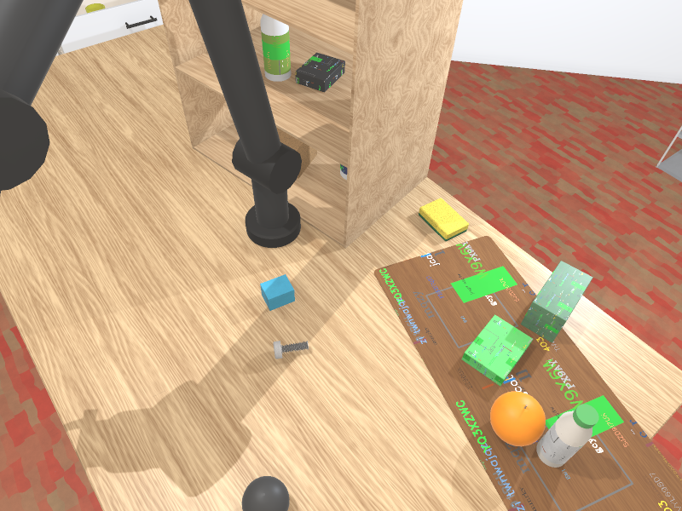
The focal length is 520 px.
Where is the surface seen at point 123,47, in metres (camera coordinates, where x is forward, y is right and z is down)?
(1.588, -0.663, -0.635)

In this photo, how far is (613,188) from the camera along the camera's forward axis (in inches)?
95.28

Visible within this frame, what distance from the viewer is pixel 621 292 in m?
2.029

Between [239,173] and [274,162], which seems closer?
[274,162]

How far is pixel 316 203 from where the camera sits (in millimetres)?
1167

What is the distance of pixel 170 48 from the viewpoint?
1.085 metres

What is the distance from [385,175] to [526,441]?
0.553 meters

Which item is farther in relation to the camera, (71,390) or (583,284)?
(583,284)

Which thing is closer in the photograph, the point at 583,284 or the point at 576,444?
the point at 576,444

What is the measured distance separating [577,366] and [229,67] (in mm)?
766

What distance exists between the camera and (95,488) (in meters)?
0.772

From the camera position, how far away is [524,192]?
2.383 metres

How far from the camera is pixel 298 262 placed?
41.80 inches

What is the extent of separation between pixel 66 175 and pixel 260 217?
0.508 metres

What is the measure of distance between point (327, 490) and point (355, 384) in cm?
17.8

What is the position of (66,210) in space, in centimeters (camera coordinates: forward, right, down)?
(113.7, -59.9, -9.8)

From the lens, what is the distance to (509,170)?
97.66 inches
